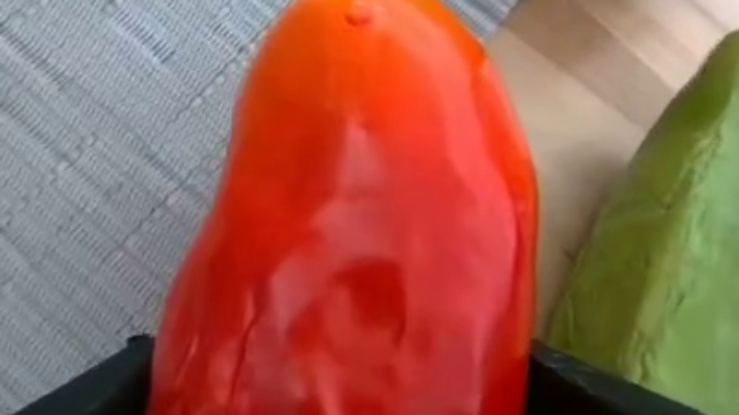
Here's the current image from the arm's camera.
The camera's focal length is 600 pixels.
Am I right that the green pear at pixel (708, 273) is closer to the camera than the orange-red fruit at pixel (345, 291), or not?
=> No.
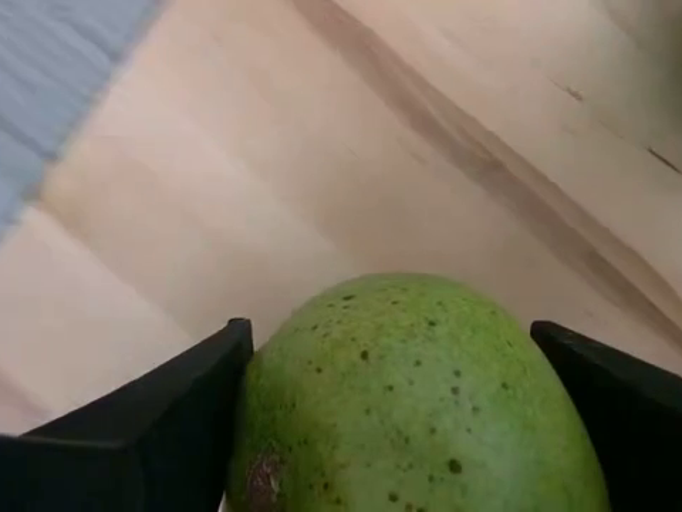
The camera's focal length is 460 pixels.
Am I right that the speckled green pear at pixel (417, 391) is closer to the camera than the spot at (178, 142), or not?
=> Yes.
